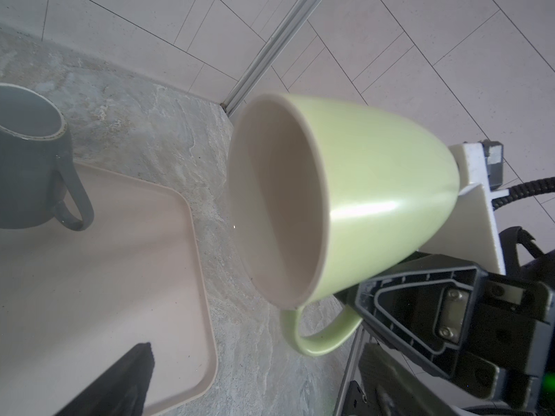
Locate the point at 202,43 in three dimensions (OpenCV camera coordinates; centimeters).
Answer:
(-18.0, -35.8, 55.1)

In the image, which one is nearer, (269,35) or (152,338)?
(152,338)

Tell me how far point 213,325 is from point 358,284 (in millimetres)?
254

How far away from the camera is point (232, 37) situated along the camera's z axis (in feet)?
1.93

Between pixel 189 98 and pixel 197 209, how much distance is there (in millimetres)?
331

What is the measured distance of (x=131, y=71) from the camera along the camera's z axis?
48.8 cm

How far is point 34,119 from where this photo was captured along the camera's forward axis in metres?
0.17

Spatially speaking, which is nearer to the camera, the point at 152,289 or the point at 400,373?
the point at 400,373

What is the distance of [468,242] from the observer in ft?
0.53

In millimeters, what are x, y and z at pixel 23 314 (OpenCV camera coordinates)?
(-217, 84, 173)

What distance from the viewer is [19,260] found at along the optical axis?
0.621ft

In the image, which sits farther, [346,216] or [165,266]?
[165,266]

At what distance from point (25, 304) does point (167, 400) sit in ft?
0.52

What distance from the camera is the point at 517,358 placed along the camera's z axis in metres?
0.13

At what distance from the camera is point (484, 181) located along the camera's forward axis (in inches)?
6.29

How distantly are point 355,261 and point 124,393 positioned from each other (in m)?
0.08

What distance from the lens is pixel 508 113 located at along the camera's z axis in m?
0.51
